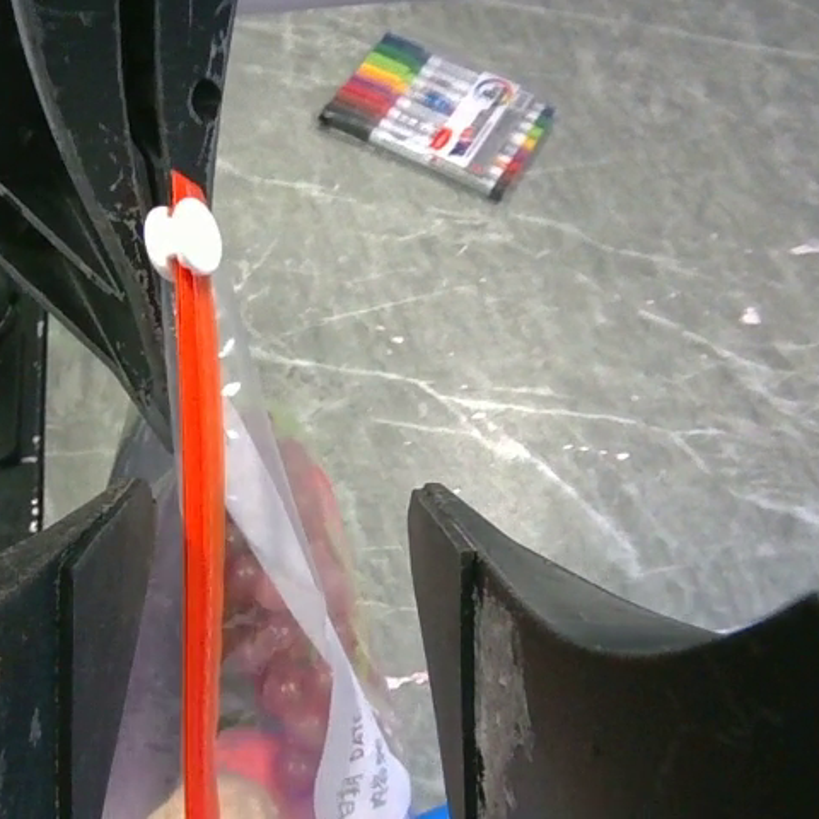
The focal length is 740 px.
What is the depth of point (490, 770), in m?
0.085
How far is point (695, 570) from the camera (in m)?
0.387
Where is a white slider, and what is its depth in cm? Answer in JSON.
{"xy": [183, 239], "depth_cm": 15.2}
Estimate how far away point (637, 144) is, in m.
0.522
